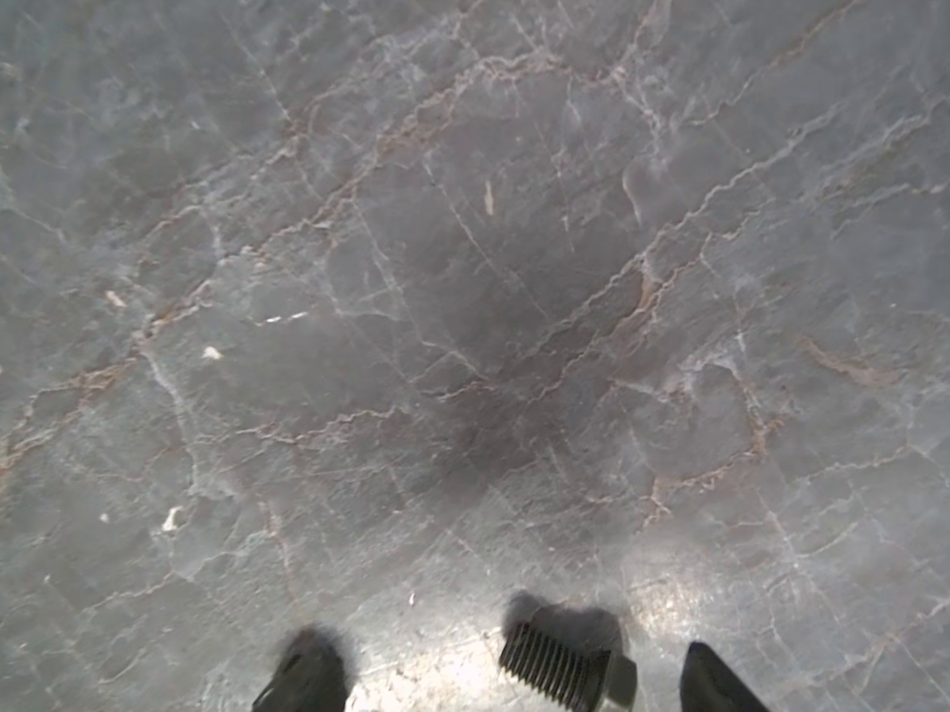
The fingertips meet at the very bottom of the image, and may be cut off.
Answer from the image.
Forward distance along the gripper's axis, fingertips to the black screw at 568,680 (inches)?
The gripper's remaining advance to be level with the black screw at 568,680 is 0.8 in.

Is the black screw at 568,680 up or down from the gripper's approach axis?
To aim directly at the black screw at 568,680, the end effector must shift, in its own frame, down.

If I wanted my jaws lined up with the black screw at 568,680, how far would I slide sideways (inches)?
For the fingers to line up with the black screw at 568,680, the hand should shift 0.6 in to the right.

